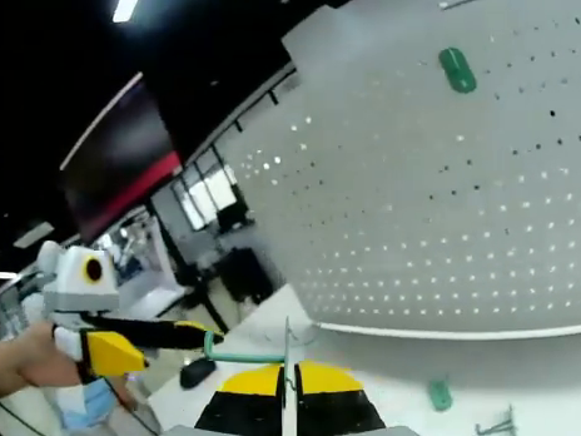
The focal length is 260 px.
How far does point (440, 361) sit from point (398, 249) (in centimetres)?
16.0

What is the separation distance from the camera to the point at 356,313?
0.395 meters

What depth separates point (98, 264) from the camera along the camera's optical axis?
0.207m

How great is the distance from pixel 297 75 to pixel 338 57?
4.117 feet

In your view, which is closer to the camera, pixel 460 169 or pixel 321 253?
pixel 460 169

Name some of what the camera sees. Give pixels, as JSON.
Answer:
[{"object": "green hook", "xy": [247, 357]}]

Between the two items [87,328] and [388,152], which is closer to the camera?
[87,328]

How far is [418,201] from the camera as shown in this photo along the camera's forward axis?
0.259 metres

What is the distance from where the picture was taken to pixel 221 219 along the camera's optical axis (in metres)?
3.081

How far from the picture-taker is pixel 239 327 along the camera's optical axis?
61.9 centimetres

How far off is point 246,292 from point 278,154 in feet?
8.255

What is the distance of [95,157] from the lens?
685mm

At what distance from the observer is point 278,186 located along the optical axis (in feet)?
1.262

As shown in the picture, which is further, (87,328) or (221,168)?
(221,168)

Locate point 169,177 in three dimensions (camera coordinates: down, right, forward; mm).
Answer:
(-114, -324, 658)

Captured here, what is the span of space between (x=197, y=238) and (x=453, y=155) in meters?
5.363

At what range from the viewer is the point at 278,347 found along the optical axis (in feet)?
1.530

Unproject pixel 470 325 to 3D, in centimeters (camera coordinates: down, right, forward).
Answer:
(13.3, 23.4, 26.5)
